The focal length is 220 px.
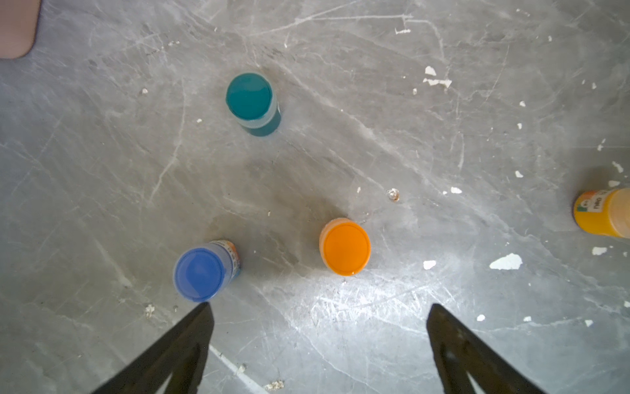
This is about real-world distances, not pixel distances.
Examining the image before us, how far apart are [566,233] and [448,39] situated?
0.586 ft

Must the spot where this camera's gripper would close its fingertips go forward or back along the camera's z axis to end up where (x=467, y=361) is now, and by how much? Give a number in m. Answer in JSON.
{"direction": "back", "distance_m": 0.028}

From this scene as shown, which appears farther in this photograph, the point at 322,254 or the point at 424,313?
the point at 424,313

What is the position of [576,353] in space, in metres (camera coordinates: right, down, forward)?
(0.205, 0.120, 0.174)

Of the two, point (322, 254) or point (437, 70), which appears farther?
point (437, 70)

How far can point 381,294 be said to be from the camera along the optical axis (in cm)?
17.4

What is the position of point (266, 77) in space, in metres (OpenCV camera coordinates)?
(-0.041, -0.088, 0.182)

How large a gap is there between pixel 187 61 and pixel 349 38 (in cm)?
13.6

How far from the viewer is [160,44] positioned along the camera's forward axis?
182 millimetres

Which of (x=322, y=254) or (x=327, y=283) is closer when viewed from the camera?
(x=322, y=254)

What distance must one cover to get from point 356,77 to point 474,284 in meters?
0.184

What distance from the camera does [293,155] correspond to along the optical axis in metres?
0.179

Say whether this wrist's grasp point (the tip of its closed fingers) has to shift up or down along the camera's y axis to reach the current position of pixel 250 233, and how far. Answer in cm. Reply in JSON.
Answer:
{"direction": "up", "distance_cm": 1.9}

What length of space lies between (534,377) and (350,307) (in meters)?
0.152

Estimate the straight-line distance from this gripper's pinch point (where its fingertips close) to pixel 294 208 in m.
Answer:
0.092

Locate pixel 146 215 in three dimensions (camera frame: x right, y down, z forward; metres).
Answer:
(-0.136, 0.018, 0.175)

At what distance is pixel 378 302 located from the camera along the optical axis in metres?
0.174

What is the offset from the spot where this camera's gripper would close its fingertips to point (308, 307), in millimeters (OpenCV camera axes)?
(-7, 35, 78)

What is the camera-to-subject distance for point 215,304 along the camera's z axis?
0.172m

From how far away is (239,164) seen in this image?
0.178 m

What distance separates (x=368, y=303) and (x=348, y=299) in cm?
1.6

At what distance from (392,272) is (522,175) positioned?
132 mm

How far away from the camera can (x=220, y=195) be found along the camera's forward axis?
17.6 cm

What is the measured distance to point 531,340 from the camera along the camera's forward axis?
173mm

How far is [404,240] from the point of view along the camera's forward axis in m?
0.177
